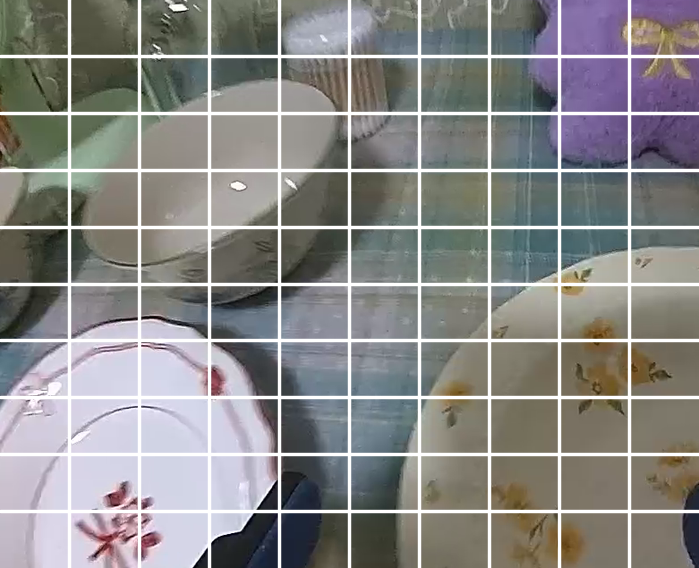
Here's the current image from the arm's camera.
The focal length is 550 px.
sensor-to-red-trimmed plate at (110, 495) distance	0.220 m
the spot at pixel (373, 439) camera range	0.215 m
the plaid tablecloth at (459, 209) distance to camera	0.286 m
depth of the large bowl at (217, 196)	0.289 m
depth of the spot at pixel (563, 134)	0.283 m
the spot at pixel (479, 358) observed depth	0.189 m
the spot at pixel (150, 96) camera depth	0.352 m
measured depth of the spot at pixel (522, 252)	0.258 m
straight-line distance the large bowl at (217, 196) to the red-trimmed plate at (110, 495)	0.158 m
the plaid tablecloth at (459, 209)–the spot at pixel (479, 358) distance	0.118 m
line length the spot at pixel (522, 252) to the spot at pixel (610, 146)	0.085 m
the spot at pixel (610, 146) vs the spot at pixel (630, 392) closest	the spot at pixel (630, 392)
